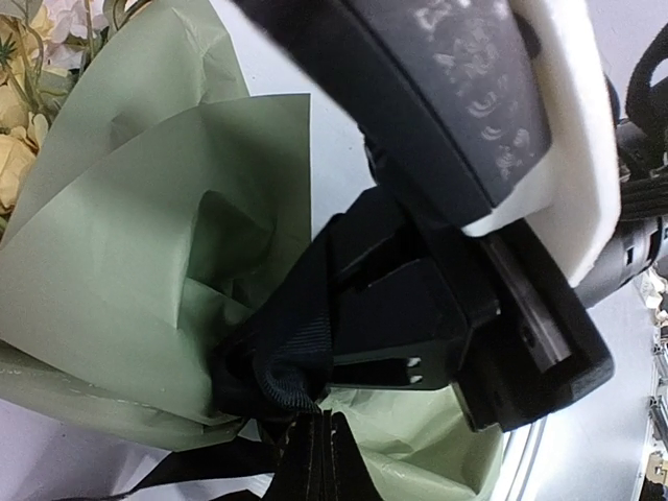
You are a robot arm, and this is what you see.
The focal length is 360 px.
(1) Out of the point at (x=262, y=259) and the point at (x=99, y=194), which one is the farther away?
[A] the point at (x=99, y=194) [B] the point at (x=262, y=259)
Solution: [B]
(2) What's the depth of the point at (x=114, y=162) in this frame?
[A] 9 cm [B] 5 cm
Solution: [A]
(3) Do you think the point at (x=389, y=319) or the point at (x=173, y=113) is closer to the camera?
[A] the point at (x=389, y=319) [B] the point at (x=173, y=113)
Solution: [A]
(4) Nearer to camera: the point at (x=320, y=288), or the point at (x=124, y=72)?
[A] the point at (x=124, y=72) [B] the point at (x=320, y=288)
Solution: [B]
